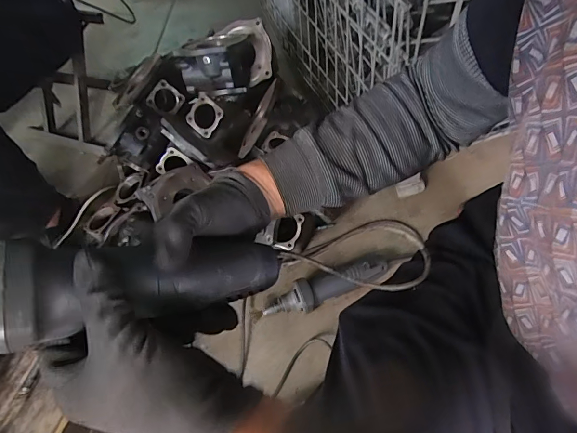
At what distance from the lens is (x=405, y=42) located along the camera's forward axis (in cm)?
56.0

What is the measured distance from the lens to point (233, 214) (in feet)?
1.124

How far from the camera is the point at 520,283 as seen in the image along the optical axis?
29.9 cm

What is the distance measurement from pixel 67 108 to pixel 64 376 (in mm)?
1249

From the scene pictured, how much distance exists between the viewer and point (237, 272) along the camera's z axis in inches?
12.52

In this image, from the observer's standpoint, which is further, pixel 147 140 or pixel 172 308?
pixel 147 140

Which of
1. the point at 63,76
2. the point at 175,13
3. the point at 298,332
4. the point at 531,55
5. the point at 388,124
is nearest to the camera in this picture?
the point at 531,55

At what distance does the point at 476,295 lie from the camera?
0.377 metres

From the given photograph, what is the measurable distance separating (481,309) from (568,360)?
0.089 m

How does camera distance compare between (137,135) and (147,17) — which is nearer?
(137,135)

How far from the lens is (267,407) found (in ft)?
0.785

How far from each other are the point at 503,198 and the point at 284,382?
1.895 feet

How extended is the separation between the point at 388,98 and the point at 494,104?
0.100 meters

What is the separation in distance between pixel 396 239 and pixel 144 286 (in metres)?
0.679

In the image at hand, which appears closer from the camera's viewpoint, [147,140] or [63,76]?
[147,140]

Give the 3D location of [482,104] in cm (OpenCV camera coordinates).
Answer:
(17.4, -10.0, 33.0)

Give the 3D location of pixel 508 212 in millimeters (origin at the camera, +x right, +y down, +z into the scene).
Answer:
(165, -3, 278)

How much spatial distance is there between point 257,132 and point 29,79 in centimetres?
50.7

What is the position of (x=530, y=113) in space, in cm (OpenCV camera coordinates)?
(16.0, -6.8, 24.3)

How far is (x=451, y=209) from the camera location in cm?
86.6

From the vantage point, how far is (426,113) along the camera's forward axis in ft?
1.245

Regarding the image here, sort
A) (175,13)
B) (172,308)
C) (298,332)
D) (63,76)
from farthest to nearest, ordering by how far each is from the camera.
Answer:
(175,13), (63,76), (298,332), (172,308)

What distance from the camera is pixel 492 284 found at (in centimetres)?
37.3
